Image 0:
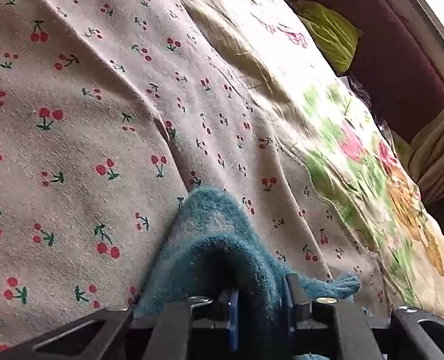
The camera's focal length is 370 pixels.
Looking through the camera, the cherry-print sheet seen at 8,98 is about 17.9 centimetres away.
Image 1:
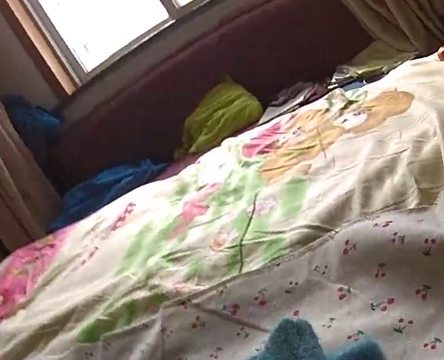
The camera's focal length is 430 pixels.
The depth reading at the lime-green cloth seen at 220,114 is 177.2 centimetres.
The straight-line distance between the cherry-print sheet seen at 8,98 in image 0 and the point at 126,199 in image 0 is 9.0 centimetres.
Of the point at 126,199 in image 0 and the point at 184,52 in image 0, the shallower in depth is the point at 126,199 in image 0.
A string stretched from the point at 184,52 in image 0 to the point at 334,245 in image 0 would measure 25.9 centimetres.
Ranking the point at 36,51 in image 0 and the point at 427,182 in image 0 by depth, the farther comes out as the point at 427,182 in image 0.
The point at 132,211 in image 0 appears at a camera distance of 20.2 centimetres.
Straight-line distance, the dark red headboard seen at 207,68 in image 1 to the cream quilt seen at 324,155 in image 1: 142.4 centimetres.
